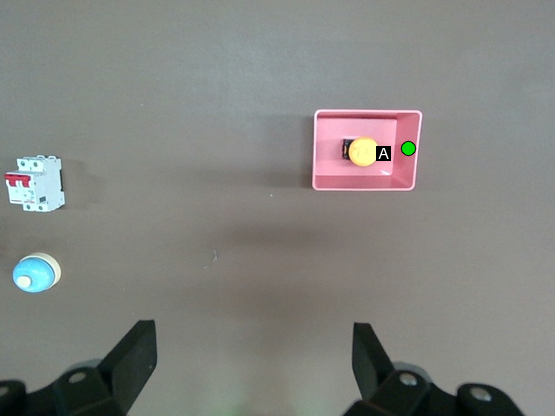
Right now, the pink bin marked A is 0.399m from the gripper tips.
